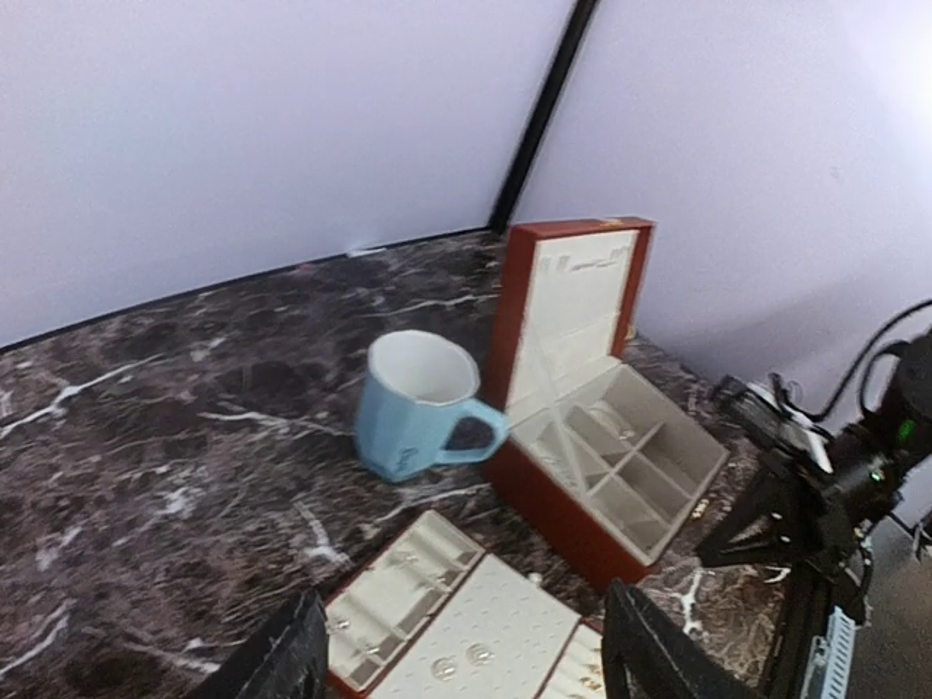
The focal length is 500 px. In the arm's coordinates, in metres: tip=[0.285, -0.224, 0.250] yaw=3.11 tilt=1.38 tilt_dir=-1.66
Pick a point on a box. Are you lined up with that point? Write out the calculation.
Box: pixel (603, 465)
Where the gripper would land if lowered straight down: below the picture
Error right in the picture ≈ 0.210 m
Error up in the picture ≈ 0.266 m
Picture right, in the arm's axes = (cos(yaw), sin(yaw)) = (cos(3.11), sin(3.11)) = (-1.000, 0.032)
Picture up, in the arm's axes = (-sin(yaw), cos(yaw)) = (-0.032, -1.000)
Move = error right · picture right + error up · picture up = 0.210 · (-1.000, 0.032) + 0.266 · (-0.032, -1.000) = (-0.219, -0.259) m
Goal = tip + move = (0.285, -0.224) + (-0.219, -0.259) = (0.066, -0.483) m
Distance to move = √((-0.219)² + (-0.259)²) = 0.339 m
Lined up (within 0.02 m)? 0.339 ≥ 0.02, so no
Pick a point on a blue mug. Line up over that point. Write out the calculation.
Blue mug: pixel (423, 377)
Where the gripper would land if lowered straight down: below the picture
Error right in the picture ≈ 0.017 m
Error up in the picture ≈ 0.262 m
Picture right, in the arm's axes = (cos(yaw), sin(yaw)) = (cos(3.11), sin(3.11)) = (-1.000, 0.032)
Picture up, in the arm's axes = (-sin(yaw), cos(yaw)) = (-0.032, -1.000)
Move = error right · picture right + error up · picture up = 0.017 · (-1.000, 0.032) + 0.262 · (-0.032, -1.000) = (-0.025, -0.261) m
Goal = tip + move = (0.285, -0.224) + (-0.025, -0.261) = (0.260, -0.485) m
Distance to move = √((-0.025)² + (-0.261)²) = 0.262 m
Lined up already (within 0.02 m)? 0.262 ≥ 0.02, so no
